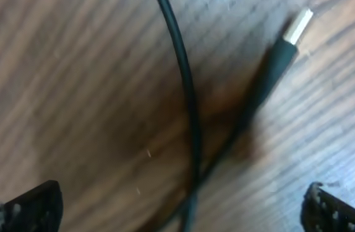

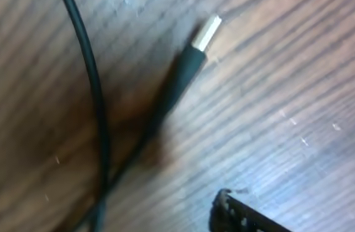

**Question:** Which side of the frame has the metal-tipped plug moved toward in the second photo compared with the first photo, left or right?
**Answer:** Left.

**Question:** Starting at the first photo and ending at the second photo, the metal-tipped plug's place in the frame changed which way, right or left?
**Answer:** Left.

